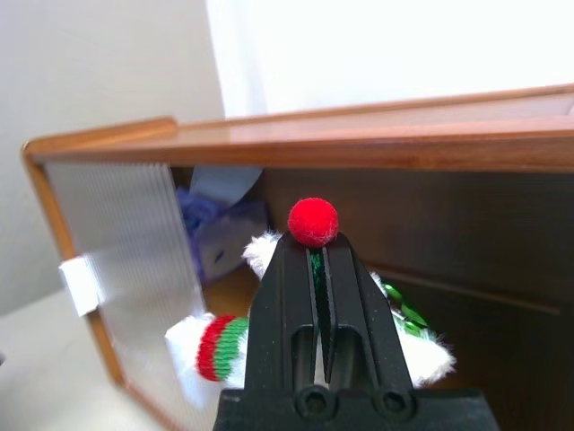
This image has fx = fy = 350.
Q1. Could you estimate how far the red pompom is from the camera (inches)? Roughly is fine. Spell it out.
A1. Four inches.

